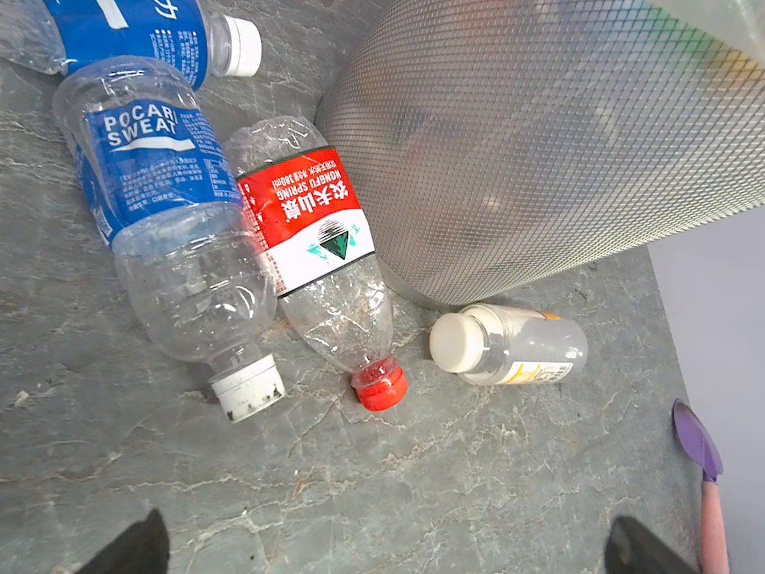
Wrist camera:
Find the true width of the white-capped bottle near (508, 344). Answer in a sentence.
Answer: Edge to edge, the white-capped bottle near (508, 344) spans 5.5 cm.
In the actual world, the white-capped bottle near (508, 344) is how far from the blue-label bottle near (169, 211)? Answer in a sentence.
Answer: A straight line from the white-capped bottle near (508, 344) to the blue-label bottle near (169, 211) would be 23.7 cm long.
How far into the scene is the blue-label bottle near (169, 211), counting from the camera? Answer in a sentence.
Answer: In camera coordinates, the blue-label bottle near (169, 211) has a depth of 19.7 cm.
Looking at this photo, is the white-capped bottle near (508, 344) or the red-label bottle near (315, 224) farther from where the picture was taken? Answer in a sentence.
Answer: Between the white-capped bottle near (508, 344) and the red-label bottle near (315, 224), the more distant from the lens is the white-capped bottle.
